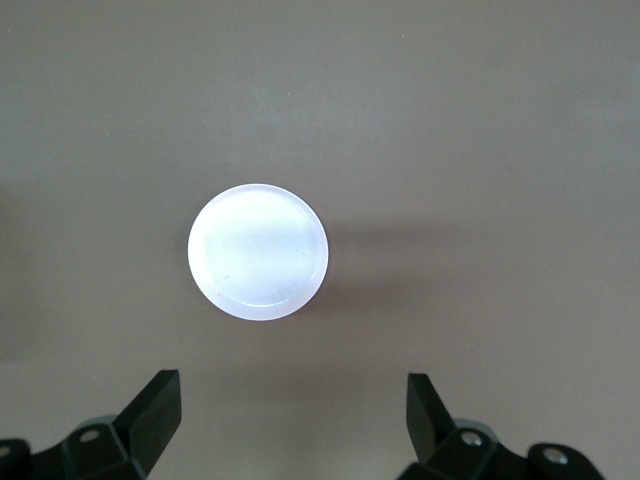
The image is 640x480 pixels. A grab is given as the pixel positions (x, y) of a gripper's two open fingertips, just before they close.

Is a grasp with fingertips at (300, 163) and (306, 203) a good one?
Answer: No

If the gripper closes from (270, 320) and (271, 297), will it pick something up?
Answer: Yes

